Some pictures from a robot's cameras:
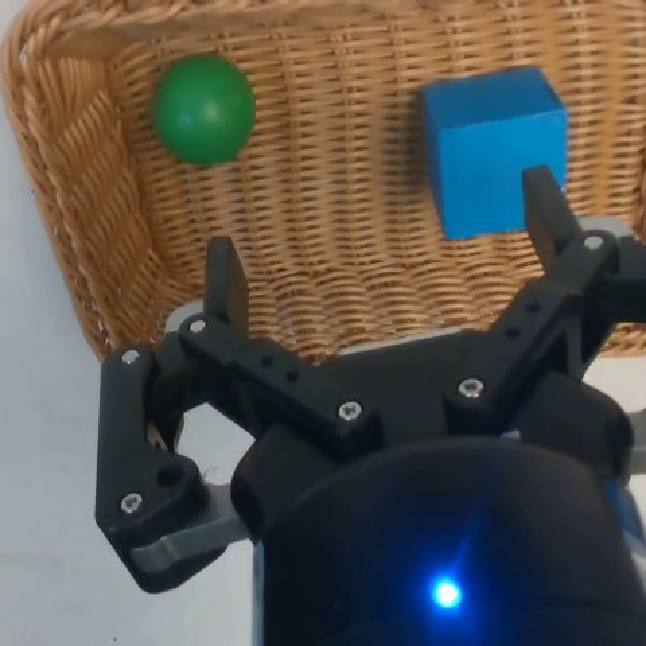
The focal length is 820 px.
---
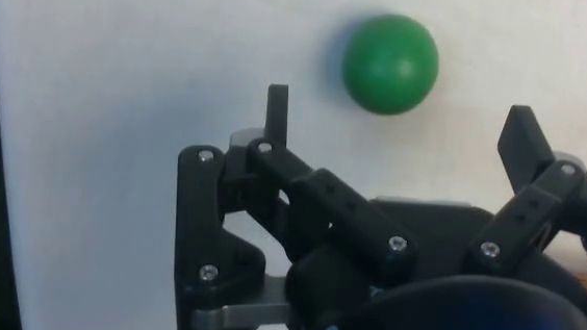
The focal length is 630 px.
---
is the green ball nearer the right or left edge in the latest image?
Right.

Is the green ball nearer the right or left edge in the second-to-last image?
Left.

